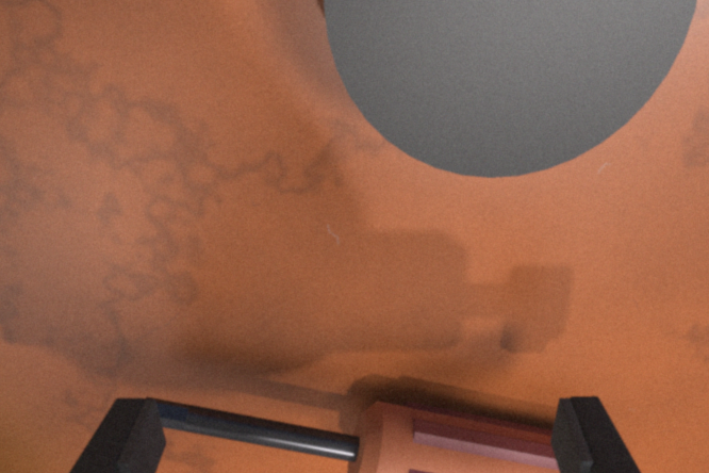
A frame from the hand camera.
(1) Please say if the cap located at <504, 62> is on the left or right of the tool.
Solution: right
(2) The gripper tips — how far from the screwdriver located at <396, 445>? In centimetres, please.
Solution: 1.6
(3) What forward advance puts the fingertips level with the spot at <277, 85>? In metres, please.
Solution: 0.023
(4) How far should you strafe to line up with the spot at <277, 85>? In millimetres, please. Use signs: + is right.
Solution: -14
